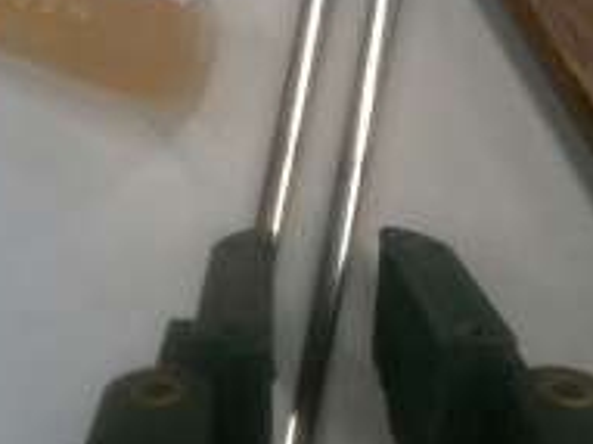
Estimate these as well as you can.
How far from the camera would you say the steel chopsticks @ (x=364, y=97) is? The depth is 4.8 in.
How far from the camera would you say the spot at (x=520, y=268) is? The depth is 4.6 in.
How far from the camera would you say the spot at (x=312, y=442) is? The depth is 4.4 in.
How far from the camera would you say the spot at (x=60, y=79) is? The depth is 4.9 in.
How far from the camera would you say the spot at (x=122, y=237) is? The depth is 4.7 in.
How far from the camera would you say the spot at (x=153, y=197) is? The depth is 4.7 in.
